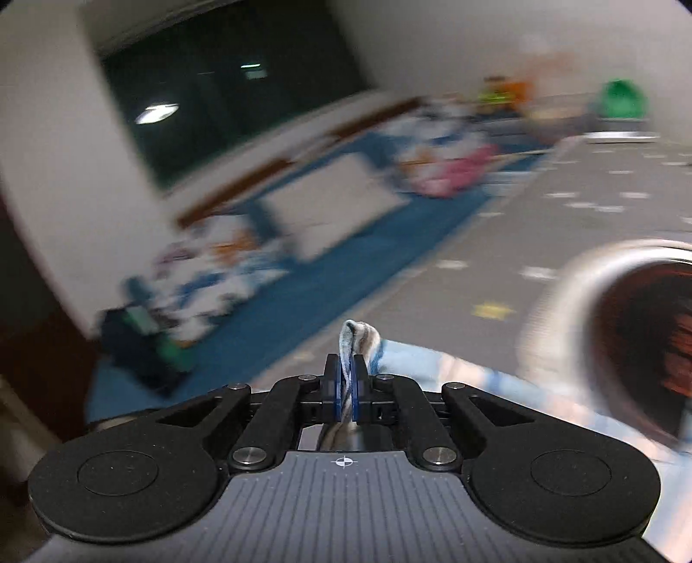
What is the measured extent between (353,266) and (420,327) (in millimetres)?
967

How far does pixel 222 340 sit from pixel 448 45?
2.35 m

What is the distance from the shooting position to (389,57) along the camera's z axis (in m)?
2.25

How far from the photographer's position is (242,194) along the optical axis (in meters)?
1.74

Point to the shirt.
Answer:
[355,338]

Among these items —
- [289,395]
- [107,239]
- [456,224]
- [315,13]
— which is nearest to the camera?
[289,395]

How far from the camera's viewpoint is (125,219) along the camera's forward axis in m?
1.43

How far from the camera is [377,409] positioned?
0.09 m

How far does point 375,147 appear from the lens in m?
1.84

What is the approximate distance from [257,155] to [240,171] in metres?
0.17

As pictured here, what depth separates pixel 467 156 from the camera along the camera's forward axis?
5.564 ft

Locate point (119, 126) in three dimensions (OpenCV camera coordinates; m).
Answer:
(-1.216, -0.861, 1.272)

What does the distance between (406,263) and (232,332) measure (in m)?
0.72

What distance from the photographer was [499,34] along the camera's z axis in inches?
55.25

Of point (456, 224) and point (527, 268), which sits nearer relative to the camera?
point (527, 268)

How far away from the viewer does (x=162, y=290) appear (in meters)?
1.34

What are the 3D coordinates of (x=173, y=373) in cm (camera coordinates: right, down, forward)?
(-61.7, 31.3, 102.0)

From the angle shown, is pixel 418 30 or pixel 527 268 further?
pixel 418 30
